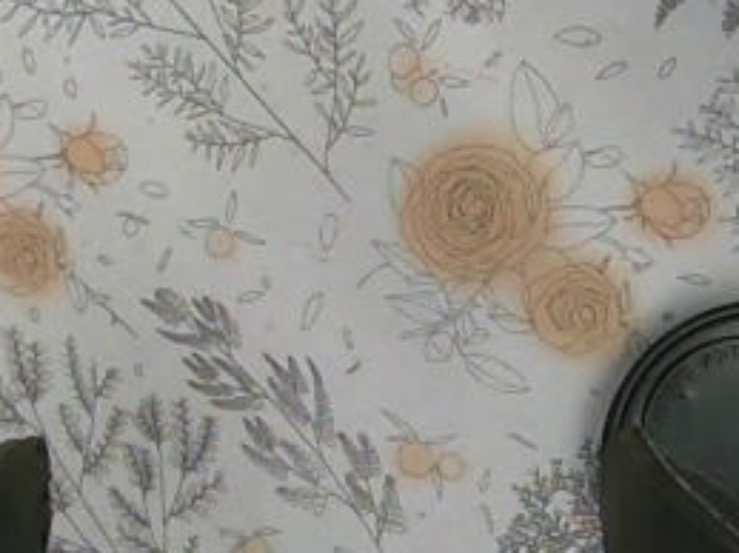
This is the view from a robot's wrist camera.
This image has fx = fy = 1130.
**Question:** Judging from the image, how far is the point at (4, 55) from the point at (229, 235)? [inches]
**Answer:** 3.5 in

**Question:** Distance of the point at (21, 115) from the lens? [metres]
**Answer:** 0.343 m

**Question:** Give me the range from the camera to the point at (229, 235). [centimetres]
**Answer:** 34.1 cm

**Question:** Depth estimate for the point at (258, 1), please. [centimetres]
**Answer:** 33.0 cm

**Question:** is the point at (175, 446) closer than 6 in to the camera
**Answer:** no

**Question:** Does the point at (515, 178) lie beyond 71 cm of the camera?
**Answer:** no

